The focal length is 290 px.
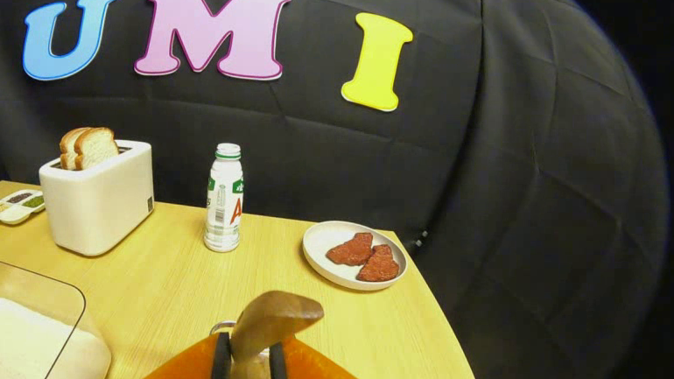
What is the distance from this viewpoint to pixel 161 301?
0.984ft

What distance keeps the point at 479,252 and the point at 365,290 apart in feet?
1.709

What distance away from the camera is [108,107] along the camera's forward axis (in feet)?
1.598

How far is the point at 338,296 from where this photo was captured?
0.416m

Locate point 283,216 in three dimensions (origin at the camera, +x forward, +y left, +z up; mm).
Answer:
(740, 144, -83)

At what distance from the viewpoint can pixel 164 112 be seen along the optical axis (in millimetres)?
546

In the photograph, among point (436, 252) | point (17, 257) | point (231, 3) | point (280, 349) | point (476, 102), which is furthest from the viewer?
point (436, 252)

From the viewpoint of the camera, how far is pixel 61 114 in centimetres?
43.2

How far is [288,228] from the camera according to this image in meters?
0.599

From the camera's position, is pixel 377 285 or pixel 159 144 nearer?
pixel 377 285

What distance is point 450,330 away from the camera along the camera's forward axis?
388 millimetres

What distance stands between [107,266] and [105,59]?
56.9cm

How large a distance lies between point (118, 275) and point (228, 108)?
0.472 metres

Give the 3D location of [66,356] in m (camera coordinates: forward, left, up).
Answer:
(0.094, 0.188, -0.144)

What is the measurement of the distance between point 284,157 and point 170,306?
47.6cm

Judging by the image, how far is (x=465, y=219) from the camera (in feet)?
2.673

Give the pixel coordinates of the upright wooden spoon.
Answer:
[263, 333]

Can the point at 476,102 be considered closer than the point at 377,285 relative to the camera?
No
